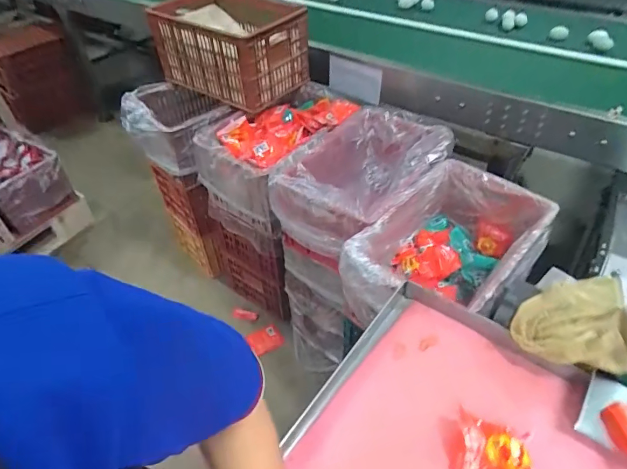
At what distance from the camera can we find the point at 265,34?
124.0cm

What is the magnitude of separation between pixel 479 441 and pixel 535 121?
3.046 feet

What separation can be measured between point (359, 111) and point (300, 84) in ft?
0.872

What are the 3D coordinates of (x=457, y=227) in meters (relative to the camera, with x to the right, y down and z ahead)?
(0.419, -0.021, 1.248)

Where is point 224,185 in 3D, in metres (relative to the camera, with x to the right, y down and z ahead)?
(-0.274, -0.151, 1.328)

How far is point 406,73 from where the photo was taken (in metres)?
1.334

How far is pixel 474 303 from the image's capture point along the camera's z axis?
84.3 cm

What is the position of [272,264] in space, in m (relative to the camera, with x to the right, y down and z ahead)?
(-0.143, 0.105, 1.508)

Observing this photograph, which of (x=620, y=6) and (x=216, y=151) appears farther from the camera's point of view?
(x=620, y=6)

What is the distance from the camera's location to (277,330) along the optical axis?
5.689 ft

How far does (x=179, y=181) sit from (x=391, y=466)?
4.026 ft

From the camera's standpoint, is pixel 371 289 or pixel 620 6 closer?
pixel 371 289

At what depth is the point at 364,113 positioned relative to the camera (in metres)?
1.314

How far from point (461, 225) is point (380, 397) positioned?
2.259ft

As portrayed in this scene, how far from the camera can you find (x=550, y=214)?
0.996 metres

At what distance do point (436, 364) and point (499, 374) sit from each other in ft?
0.328

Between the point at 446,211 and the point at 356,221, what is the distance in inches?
13.17

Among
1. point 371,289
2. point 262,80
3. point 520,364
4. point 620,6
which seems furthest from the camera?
point 620,6

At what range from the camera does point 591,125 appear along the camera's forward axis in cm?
111.6

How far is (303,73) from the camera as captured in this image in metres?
1.421

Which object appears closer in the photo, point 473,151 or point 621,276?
point 621,276

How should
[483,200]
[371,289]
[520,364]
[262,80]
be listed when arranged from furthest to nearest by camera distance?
[262,80], [483,200], [371,289], [520,364]

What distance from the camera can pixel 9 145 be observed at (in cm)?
186.2
